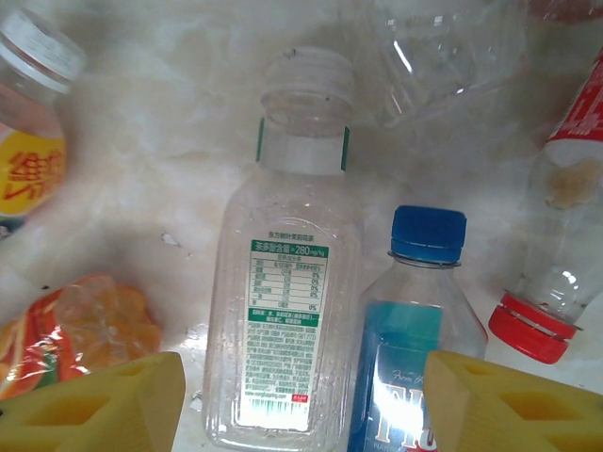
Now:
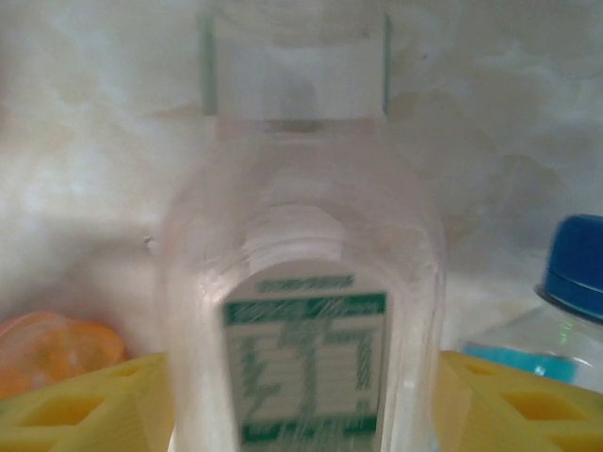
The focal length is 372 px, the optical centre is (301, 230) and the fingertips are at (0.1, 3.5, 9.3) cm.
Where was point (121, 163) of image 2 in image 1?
[149, 187]
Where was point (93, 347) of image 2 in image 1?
[128, 300]
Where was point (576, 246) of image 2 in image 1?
[401, 221]
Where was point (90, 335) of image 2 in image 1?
[126, 294]
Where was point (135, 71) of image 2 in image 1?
[160, 134]
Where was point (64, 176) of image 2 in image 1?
[116, 195]
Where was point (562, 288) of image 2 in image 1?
[399, 247]
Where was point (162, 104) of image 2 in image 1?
[174, 152]
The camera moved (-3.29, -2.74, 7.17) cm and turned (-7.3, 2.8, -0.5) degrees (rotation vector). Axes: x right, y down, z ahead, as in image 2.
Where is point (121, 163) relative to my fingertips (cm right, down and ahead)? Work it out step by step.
In image 1: (149, 187)
Lens distortion: small
Corrected for the turn = (149, 187) rotated by (7.3, -2.8, 0.5) degrees = (124, 135)
Disparity in y = 135 - 163 = -28 px
Pixels from centre = 135 - 230 = -95 px
Depth = (focal length * move down - pixels from centre * move ahead) / disparity = (372 * (-2.74) - (-95) * 7.17) / (-28) = (-1019.28 - (-681.15)) / (-28) = -338.13 / (-28) = 12.1 cm
Right of the camera = (x - centre x) * depth / focal length = (121 - 301) * 12.1 / 372 = -5.9 cm
Down from the camera = (y - centre y) * depth / focal length = (163 - 230) * 12.1 / 372 = -2.2 cm
Offset = (right, down, depth) - fingertips = (-5.9, -2.2, 12.1) - (0.1, 3.5, 9.3) = (-6.0, -5.7, 2.8) cm
Between the fingers? no
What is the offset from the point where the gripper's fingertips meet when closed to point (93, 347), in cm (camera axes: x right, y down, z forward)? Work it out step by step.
In image 1: (128, 300)
Lens distortion: small
Corrected for the turn = (128, 300) rotated by (7.3, -2.8, 0.5) degrees = (108, 251)
Disparity in y = 251 - 347 = -96 px
Pixels from centre = 251 - 230 = 21 px
Depth = (focal length * move down - pixels from centre * move ahead) / disparity = (372 * (-2.74) - 21 * 7.17) / (-96) = (-1019.28 - 150.57) / (-96) = -1169.85 / (-96) = 12.2 cm
Right of the camera = (x - centre x) * depth / focal length = (93 - 301) * 12.2 / 372 = -6.8 cm
Down from the camera = (y - centre y) * depth / focal length = (347 - 230) * 12.2 / 372 = 3.8 cm
Offset = (right, down, depth) - fingertips = (-6.8, 3.8, 12.2) - (0.1, 3.5, 9.3) = (-6.9, 0.3, 2.9) cm
Between the fingers? no
